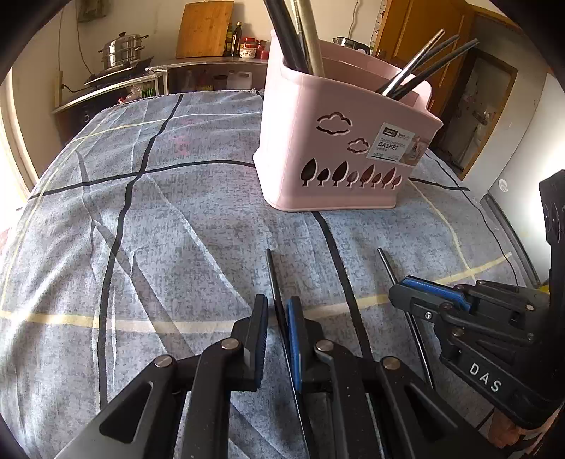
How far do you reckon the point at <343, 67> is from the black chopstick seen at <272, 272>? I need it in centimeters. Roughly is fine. About 17 cm, straight-line.
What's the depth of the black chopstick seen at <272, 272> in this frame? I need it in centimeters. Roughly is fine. The camera is 14 cm from the black chopstick seen at <272, 272>.
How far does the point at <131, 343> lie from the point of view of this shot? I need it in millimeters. 95 mm or so.
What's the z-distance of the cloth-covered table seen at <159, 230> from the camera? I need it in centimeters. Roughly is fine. Approximately 14 cm.
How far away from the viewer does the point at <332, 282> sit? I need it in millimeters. I'd say 142 mm.
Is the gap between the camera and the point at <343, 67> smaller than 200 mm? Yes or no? Yes.
